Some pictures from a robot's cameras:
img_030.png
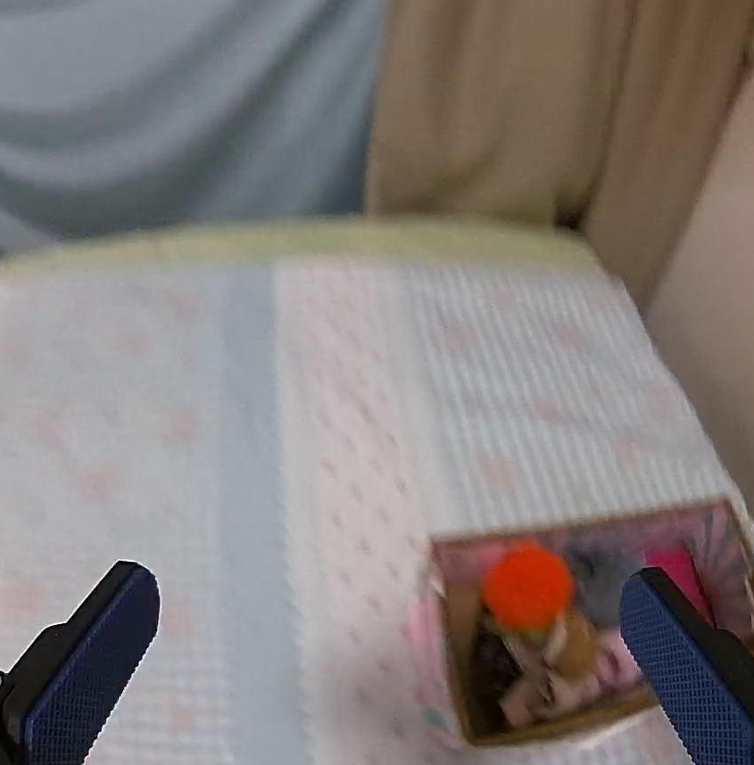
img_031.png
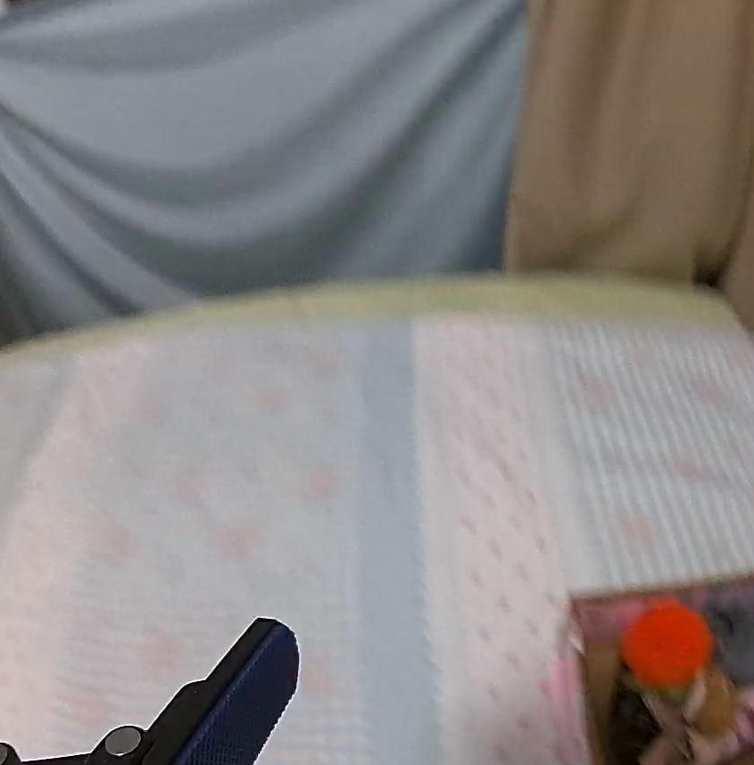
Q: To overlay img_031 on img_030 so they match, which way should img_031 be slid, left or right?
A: left
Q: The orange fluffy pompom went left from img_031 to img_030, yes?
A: yes
